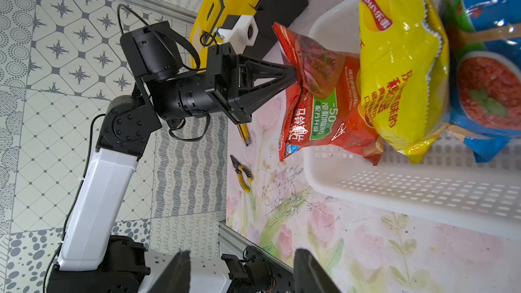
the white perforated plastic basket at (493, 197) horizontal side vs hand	Right
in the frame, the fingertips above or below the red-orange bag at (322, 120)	Below
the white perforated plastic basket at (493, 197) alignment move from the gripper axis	26 cm right; 6 cm down
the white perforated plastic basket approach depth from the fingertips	11 cm
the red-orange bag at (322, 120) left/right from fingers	10 cm right
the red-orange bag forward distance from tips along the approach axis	18 cm
